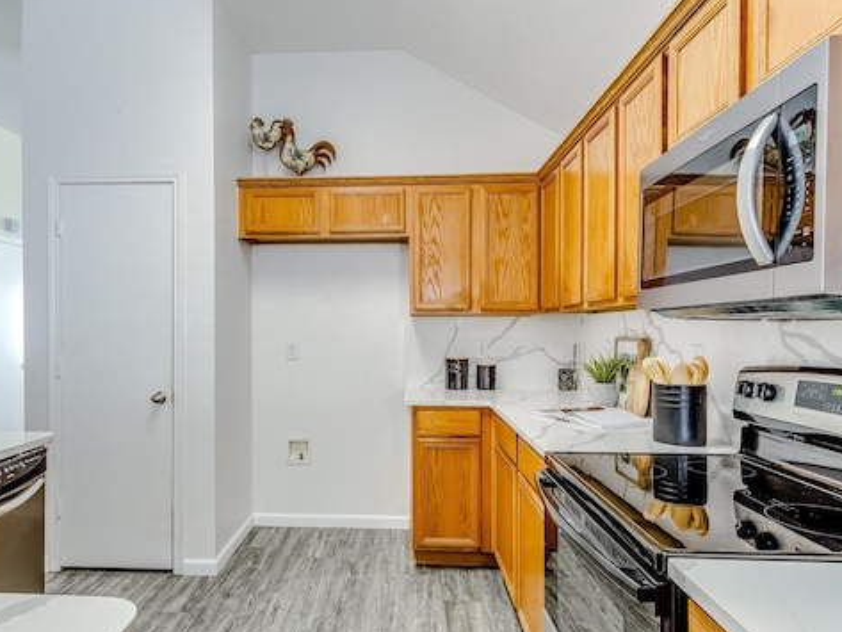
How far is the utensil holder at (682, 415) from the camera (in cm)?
176.7
